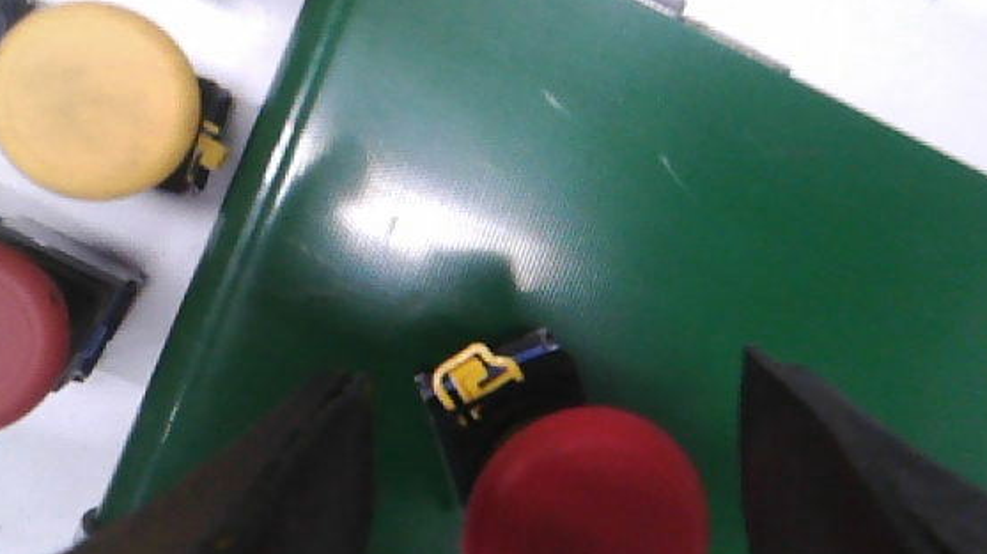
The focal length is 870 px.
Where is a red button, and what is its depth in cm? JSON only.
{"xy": [587, 507], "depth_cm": 15.0}
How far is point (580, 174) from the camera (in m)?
0.203
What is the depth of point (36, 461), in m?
0.237
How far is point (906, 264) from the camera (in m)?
0.227
